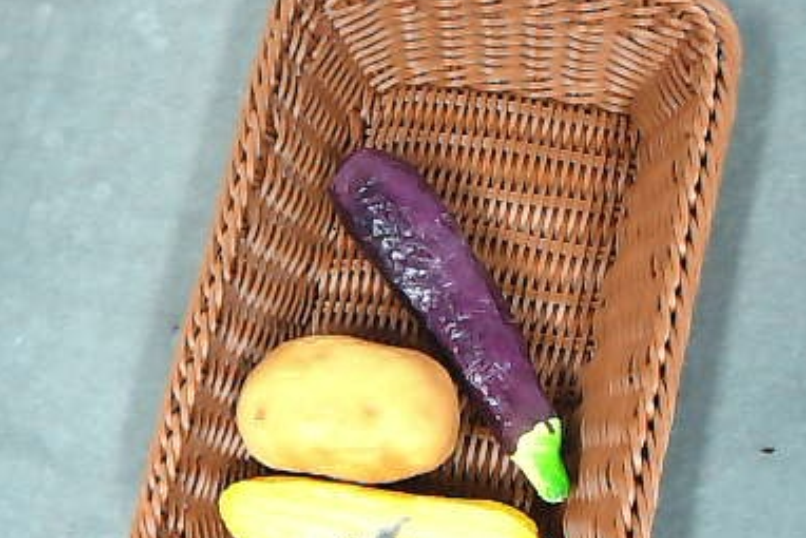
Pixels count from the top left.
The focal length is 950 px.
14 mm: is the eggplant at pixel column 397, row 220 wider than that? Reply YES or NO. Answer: YES.
